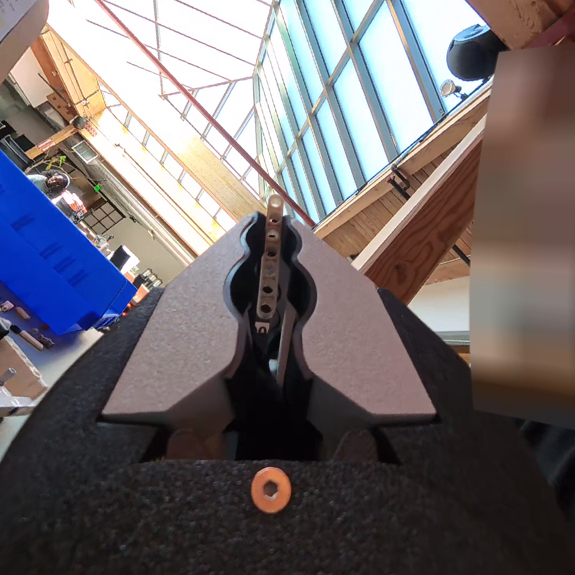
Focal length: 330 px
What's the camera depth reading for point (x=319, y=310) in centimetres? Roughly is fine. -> 9 cm
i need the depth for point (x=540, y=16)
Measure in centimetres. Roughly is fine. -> 144 cm
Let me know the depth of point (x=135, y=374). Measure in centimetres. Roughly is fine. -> 7 cm
